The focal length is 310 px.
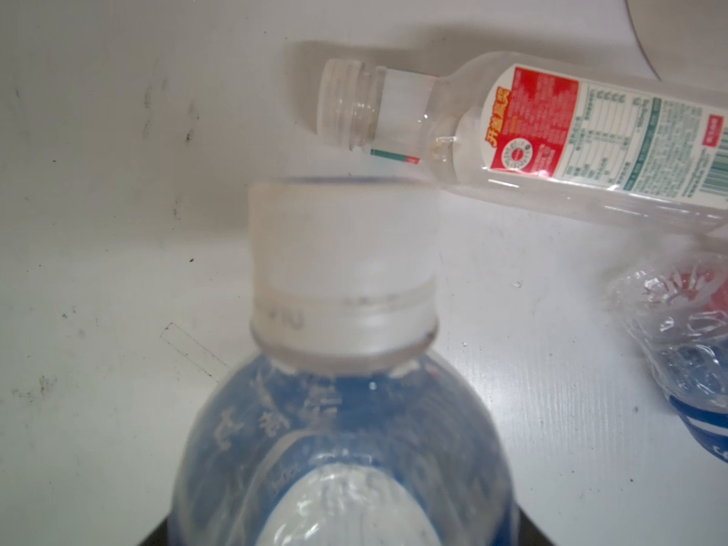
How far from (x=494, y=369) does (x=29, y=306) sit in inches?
11.80

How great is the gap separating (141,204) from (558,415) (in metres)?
0.309

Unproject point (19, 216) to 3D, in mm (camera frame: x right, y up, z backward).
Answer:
(-204, 31, -169)

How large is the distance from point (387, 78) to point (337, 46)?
5.0 cm

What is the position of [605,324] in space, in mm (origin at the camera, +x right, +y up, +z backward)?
(169, -34, -222)

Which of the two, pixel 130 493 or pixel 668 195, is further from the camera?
pixel 130 493

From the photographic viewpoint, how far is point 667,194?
0.145 metres

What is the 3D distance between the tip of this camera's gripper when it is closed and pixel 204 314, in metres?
0.136

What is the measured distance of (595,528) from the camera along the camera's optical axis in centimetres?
24.1

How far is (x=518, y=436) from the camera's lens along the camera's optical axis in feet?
0.736

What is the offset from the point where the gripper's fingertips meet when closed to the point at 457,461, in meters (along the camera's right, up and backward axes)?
(0.042, -0.017, -0.025)

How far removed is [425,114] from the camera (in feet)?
0.513

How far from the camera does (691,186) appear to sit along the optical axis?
0.472 feet

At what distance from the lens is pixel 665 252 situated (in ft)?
0.723

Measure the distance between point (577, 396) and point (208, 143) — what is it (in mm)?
294

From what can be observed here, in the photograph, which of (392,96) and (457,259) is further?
(457,259)

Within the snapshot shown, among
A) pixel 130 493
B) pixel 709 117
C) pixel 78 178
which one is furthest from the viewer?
pixel 130 493

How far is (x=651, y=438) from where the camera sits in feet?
0.779

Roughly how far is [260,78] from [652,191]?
0.208 m

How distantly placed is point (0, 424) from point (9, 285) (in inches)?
3.29

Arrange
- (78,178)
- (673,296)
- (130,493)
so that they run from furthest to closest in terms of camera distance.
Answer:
(673,296) > (130,493) > (78,178)

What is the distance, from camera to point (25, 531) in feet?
0.617

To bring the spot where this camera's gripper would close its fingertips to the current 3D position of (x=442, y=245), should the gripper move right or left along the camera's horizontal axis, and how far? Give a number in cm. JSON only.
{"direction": "right", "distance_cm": 5.6}

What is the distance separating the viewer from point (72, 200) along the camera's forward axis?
0.563ft

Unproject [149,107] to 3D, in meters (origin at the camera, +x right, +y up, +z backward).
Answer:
(-0.126, 0.091, -0.172)

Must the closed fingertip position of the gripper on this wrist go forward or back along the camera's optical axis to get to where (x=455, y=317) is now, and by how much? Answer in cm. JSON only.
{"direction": "forward", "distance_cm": 11.4}

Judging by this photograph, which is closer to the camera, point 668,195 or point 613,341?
point 668,195
